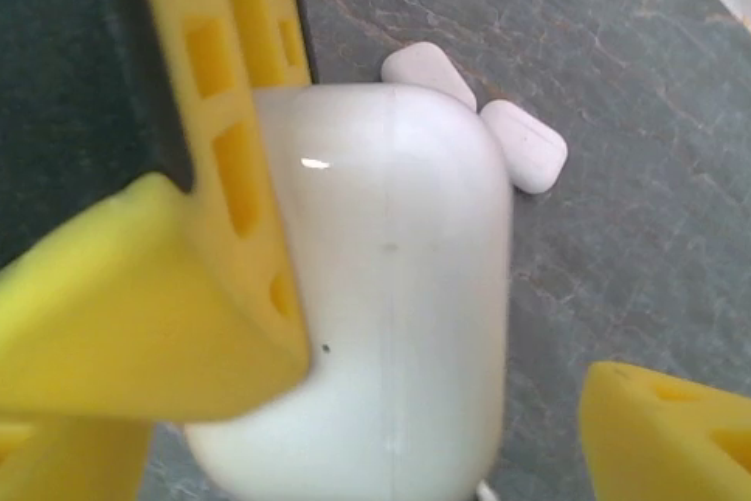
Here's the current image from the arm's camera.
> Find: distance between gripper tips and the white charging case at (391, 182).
About 4.2 centimeters.
